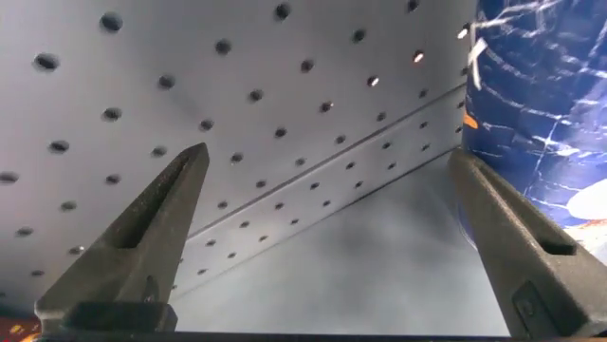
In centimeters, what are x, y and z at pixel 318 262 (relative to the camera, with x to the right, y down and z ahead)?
(1.0, 5.6, 19.9)

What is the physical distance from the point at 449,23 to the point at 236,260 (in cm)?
18.4

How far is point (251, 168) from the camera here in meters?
0.160

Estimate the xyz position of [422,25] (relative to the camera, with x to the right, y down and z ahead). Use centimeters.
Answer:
(5.1, -6.4, 13.2)

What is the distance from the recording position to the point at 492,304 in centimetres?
15.9

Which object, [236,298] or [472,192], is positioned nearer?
[472,192]

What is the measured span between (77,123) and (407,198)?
7.05 inches

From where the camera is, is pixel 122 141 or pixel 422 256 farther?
pixel 422 256

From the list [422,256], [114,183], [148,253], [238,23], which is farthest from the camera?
[422,256]

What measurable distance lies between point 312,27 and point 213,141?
64 mm

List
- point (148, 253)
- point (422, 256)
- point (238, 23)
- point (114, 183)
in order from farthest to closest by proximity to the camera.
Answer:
point (422, 256)
point (114, 183)
point (238, 23)
point (148, 253)

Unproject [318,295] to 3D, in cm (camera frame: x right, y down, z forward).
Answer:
(0.9, 7.3, 18.8)

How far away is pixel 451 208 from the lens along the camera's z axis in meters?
0.190

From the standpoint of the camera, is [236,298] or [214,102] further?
[236,298]

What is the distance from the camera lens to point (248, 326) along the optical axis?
191 millimetres

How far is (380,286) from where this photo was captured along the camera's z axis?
0.590ft

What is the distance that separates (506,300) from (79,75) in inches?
5.99

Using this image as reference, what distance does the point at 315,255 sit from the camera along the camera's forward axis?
0.203 meters

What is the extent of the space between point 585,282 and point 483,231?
3.3 cm

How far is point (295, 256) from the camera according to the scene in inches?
8.12

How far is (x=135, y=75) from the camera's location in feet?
0.356

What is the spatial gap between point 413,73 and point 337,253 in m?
0.115

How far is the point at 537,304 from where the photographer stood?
3.06 inches
